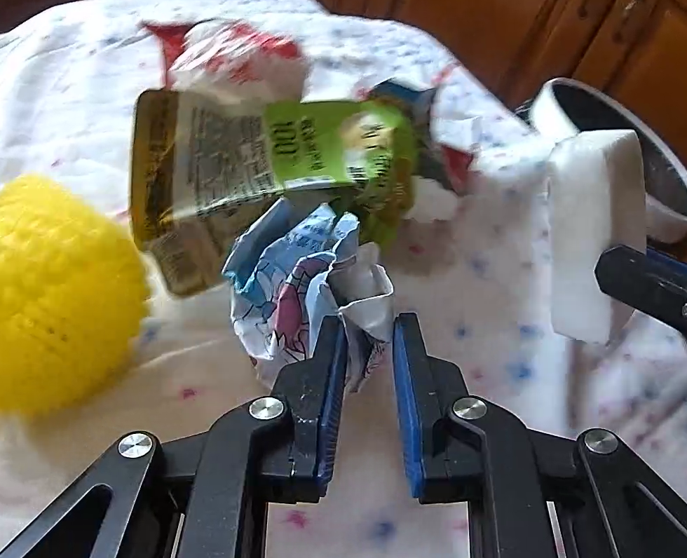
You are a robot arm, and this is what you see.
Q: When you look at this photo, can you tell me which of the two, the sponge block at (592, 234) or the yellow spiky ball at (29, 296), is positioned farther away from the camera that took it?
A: sponge block
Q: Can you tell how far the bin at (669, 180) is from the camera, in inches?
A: 14
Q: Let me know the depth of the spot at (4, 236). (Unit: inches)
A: 4
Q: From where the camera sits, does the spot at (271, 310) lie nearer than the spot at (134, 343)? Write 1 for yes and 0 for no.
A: 1
